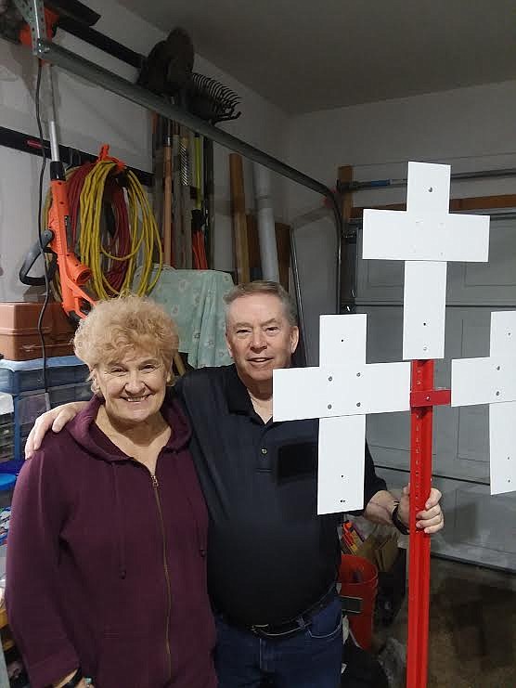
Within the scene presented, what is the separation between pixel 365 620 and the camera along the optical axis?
2178 millimetres

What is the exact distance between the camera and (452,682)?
2.21 meters

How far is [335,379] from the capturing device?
1081 millimetres

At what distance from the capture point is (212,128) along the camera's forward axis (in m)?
1.93

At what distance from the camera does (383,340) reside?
339cm

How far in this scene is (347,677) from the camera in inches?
71.6

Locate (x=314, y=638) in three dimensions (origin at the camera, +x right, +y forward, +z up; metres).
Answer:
(0.14, 1.28, -0.71)

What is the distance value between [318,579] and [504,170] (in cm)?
259

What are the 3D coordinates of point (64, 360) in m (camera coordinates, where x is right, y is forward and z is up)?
(-0.62, 1.69, -0.05)

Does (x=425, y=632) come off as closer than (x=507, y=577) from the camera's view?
Yes

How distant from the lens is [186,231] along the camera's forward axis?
95.0 inches

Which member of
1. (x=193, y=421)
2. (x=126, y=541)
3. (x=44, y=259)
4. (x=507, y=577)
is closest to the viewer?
(x=126, y=541)

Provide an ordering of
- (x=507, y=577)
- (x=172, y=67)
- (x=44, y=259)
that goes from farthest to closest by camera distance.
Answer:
(x=507, y=577), (x=172, y=67), (x=44, y=259)

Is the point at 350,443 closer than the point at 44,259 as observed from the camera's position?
Yes

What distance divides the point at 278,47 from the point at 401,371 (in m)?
2.13

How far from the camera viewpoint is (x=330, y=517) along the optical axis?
129cm

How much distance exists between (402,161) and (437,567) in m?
2.48

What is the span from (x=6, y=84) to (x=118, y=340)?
124cm

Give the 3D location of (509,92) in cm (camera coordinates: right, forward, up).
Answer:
(141, 296, 141)

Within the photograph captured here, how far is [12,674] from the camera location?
1194 millimetres

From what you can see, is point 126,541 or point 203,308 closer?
point 126,541

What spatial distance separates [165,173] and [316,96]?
4.57ft

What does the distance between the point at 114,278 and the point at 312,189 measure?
5.48 feet
